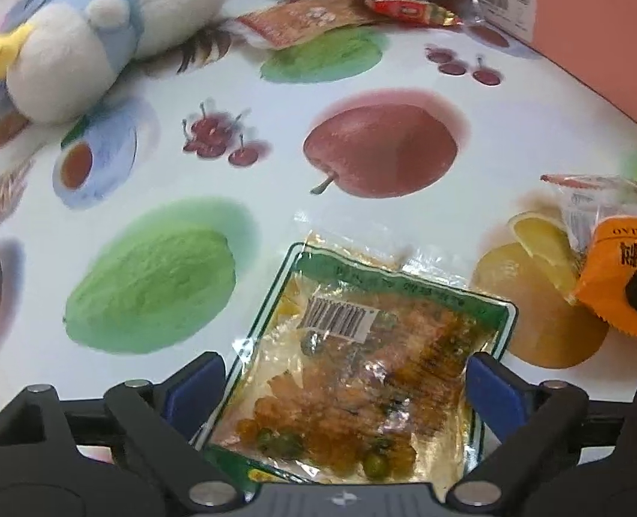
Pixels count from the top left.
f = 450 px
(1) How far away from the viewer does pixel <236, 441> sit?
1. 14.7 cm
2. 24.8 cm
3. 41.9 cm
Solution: 1
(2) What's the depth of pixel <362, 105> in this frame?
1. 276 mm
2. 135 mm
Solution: 1
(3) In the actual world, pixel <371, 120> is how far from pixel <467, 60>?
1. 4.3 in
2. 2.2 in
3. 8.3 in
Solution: 1
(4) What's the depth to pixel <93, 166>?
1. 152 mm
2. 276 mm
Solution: 2
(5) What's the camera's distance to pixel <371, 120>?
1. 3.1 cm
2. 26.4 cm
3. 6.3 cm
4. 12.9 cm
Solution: 2
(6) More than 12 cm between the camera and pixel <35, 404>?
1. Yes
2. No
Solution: 2
